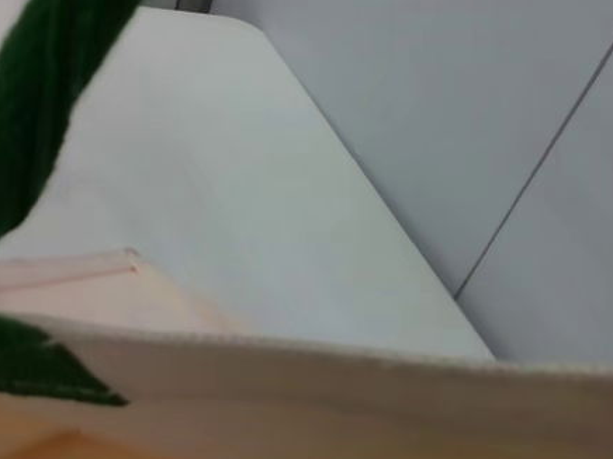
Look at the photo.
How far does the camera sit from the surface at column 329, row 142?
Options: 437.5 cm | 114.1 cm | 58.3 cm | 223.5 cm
58.3 cm
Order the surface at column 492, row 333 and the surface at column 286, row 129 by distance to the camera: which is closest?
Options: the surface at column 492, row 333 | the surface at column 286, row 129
the surface at column 492, row 333
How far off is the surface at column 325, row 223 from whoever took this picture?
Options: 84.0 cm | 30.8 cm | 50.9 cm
50.9 cm
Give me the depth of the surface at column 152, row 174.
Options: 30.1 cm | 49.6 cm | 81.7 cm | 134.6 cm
49.6 cm
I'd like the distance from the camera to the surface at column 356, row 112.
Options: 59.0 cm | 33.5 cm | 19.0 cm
59.0 cm
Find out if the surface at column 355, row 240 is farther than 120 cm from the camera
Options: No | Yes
No
